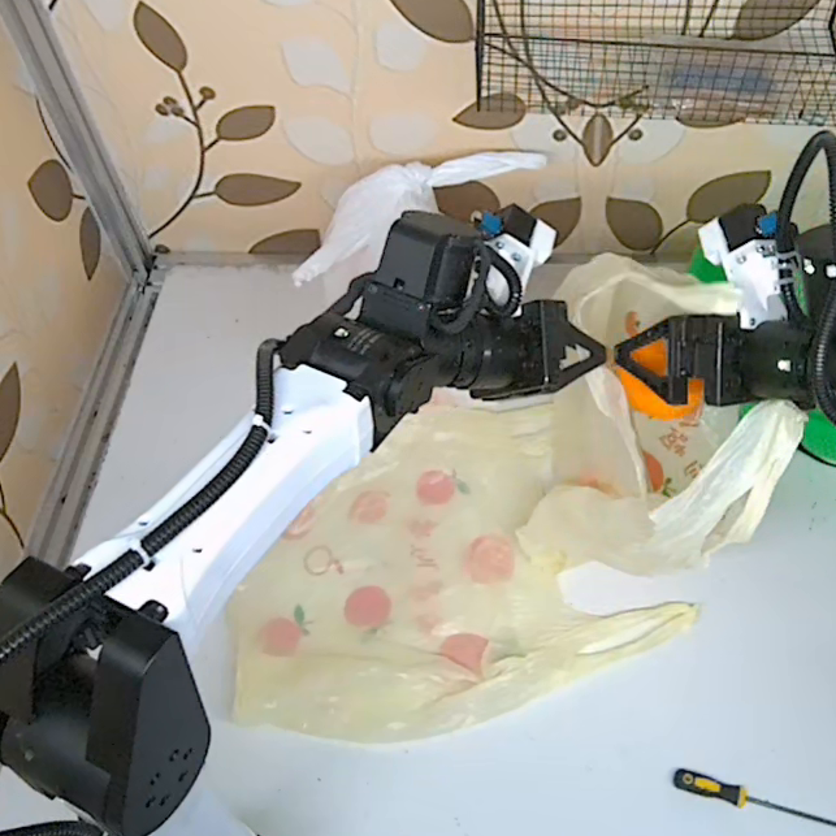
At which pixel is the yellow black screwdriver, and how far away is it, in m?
(687, 779), 0.820 m
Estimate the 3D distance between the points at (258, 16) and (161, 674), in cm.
76.9
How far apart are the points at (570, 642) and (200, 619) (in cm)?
48.1
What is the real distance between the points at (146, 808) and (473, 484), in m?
0.569
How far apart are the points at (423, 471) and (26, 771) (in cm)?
57.6
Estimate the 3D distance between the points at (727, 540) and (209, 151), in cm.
77.5
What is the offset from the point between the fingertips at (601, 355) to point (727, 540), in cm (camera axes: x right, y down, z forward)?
9.1, 14.0, -6.8
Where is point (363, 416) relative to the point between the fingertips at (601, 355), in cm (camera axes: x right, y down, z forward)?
-15.8, 3.7, -21.7
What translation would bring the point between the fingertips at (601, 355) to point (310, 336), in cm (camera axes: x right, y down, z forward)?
-19.6, -1.2, -19.1
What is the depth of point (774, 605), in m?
0.917
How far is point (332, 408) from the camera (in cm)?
55.6
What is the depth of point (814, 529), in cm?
98.6
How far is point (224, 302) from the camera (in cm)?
121.5
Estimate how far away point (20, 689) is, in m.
0.453
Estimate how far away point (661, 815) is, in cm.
81.7
